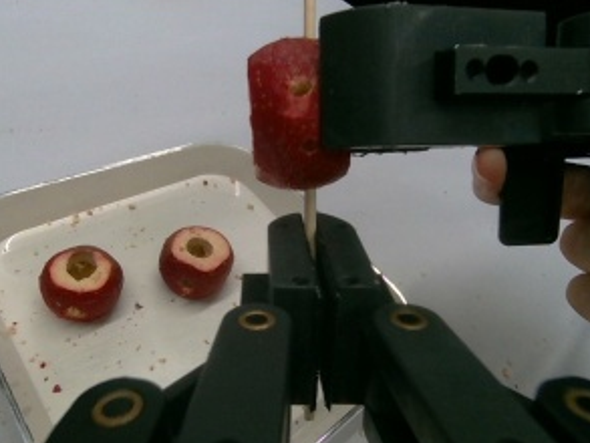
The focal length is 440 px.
**the depth at point <119, 254>? No need to be exact.**
around 7 inches

**Which of point <343, 131> or point <9, 397> is the shorter distance from the camera?**
point <343, 131>

**In this image, which is closer: point <73, 73> or point <458, 158>?**
point <73, 73>

**Can you tell if point <55, 21> is closer to the camera than point <95, 150>? Yes or no?**
no

**Measure how far point <55, 21> and point <9, 397> are from each other. No need to be exact.**
around 12 inches

